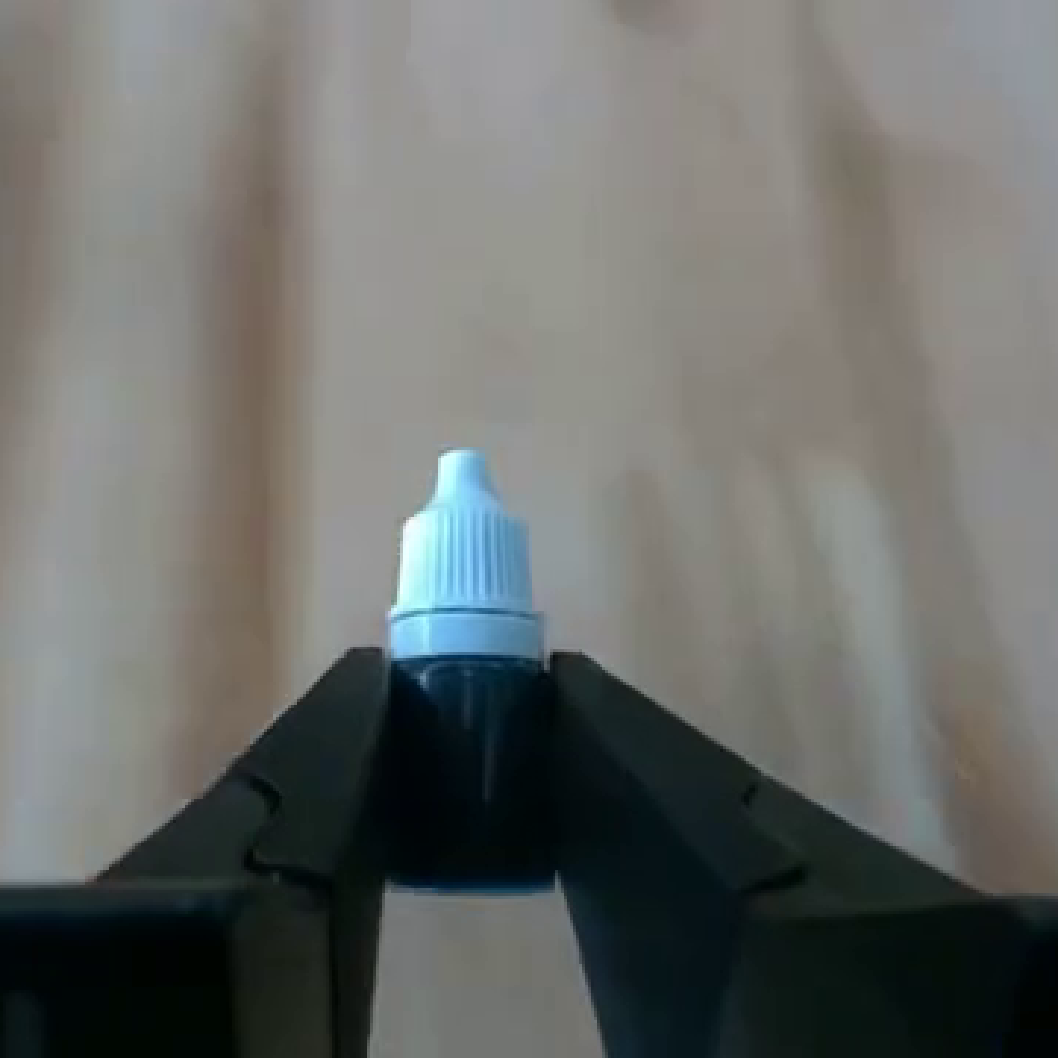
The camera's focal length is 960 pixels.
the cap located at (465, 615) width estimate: 14 mm
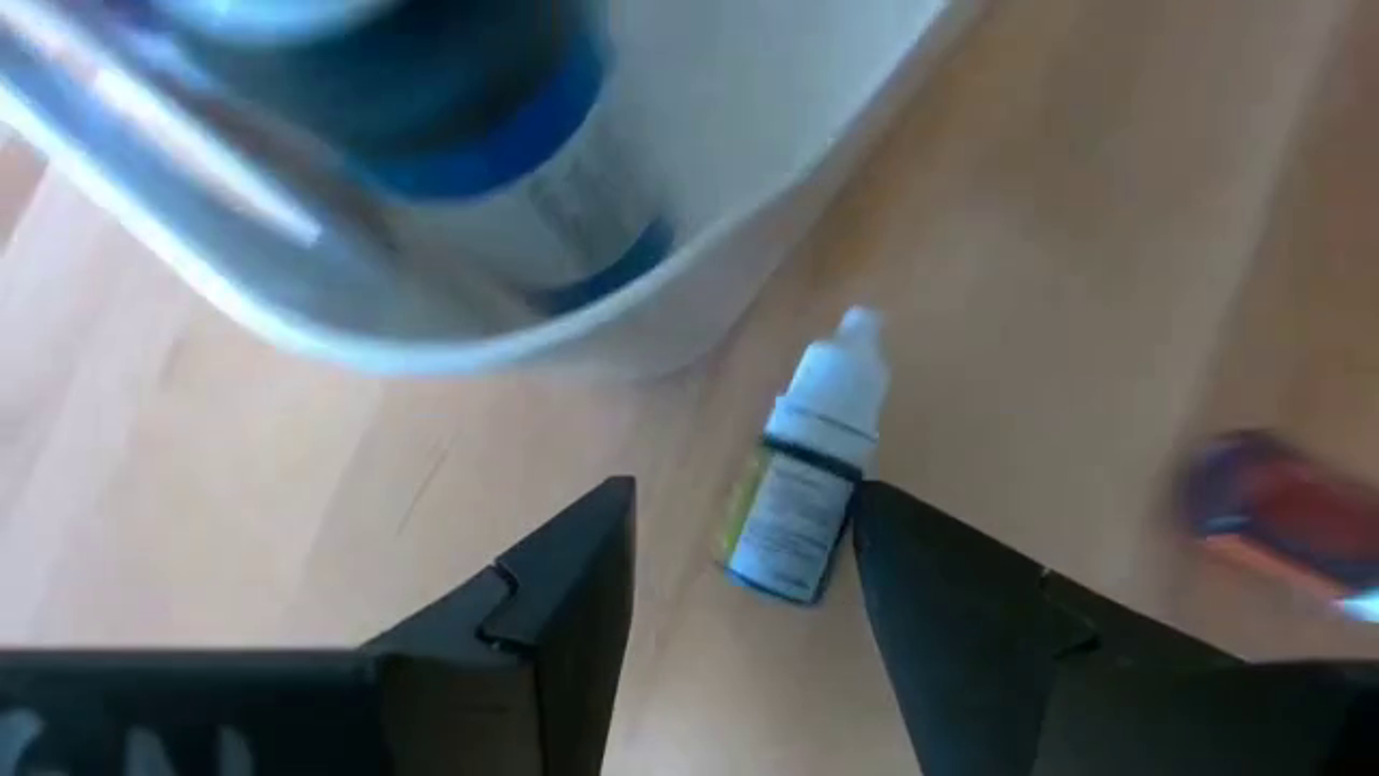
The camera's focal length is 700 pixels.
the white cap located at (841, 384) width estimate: 15 mm
